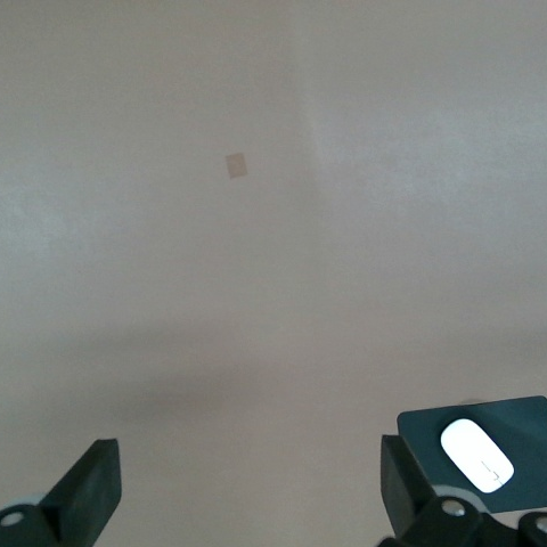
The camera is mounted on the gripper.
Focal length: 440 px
### is the mouse thinner than 10cm across
Return JSON.
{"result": true}

### What's the distance to the mouse from the camera position? Use cm. Return JSON.
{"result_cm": 58.5}

### What's the overall length of the mouse? Use cm. Return JSON.
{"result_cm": 11.2}

